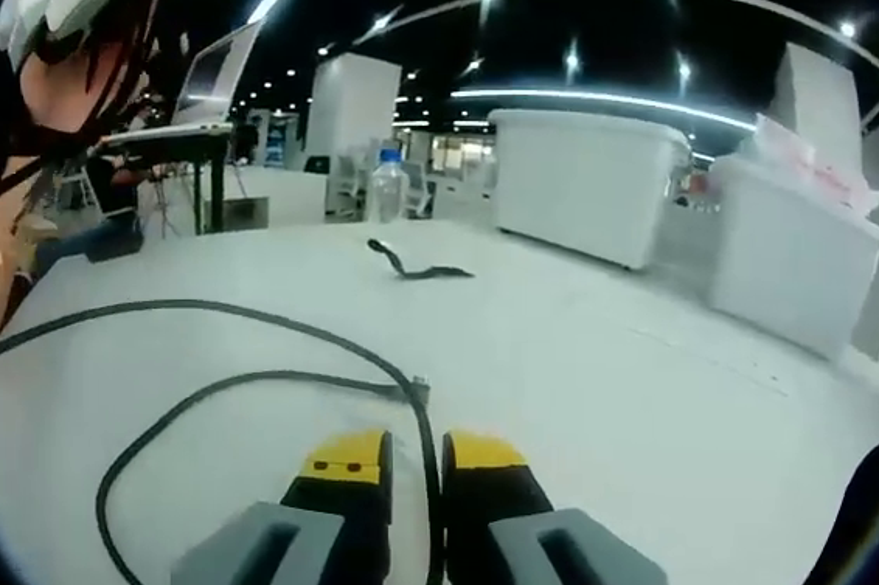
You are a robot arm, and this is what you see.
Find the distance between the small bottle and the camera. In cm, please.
around 46.0 centimetres

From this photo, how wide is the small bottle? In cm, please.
around 5.5 centimetres

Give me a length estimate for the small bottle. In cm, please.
around 11.0 centimetres

